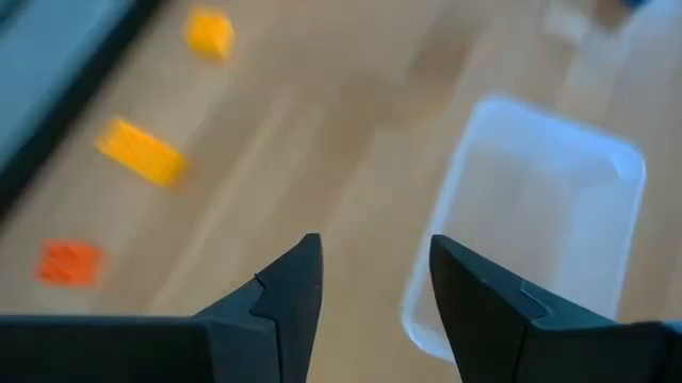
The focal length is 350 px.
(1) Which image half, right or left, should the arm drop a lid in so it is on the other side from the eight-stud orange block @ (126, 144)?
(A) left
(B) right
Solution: B
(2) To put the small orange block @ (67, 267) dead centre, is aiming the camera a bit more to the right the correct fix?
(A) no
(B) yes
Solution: A
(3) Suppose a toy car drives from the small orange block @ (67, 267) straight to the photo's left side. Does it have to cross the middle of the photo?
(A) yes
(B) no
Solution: B
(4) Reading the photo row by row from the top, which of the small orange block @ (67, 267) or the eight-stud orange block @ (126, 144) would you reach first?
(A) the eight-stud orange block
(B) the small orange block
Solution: A
